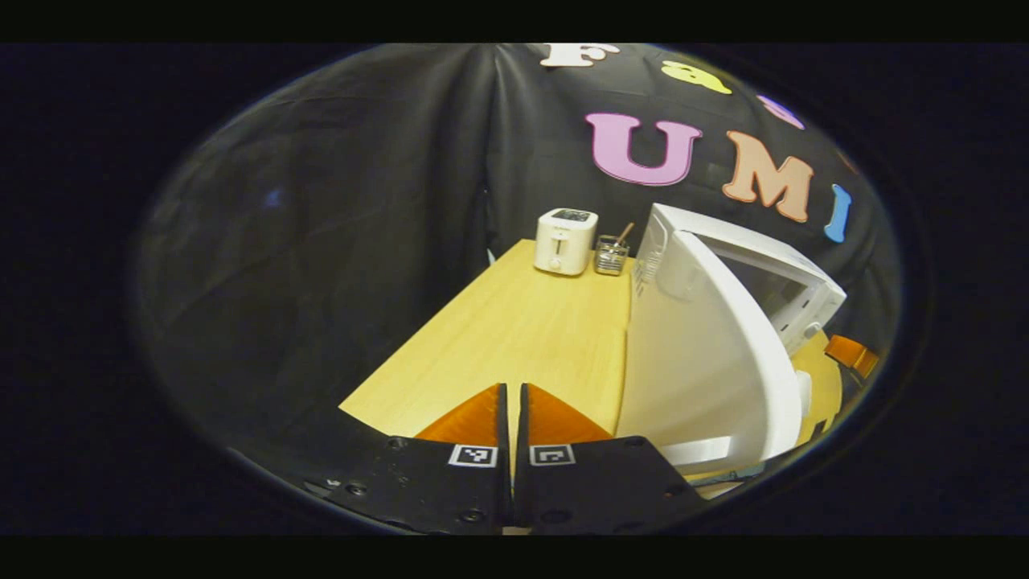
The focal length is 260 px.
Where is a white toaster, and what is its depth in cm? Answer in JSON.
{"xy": [564, 241], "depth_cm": 56.8}
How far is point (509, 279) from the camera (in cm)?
62.2
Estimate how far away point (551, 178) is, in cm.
70.5
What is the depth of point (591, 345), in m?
0.432
